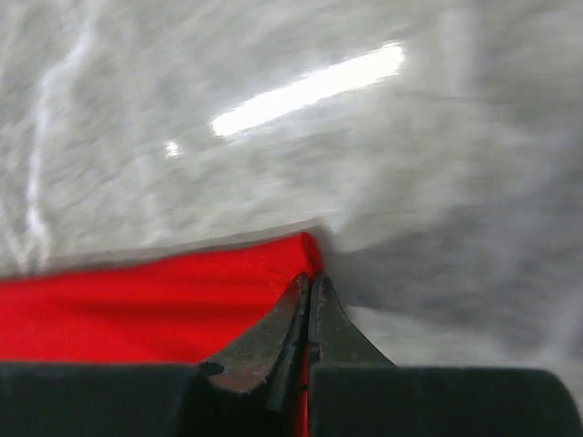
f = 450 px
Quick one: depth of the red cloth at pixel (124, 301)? The red cloth at pixel (124, 301) sits about 20.4 centimetres away.
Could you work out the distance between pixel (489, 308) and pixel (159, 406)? Estimated: 11.2 centimetres.
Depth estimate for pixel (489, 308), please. I'd say 12.3 centimetres.
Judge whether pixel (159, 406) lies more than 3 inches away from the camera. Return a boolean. false
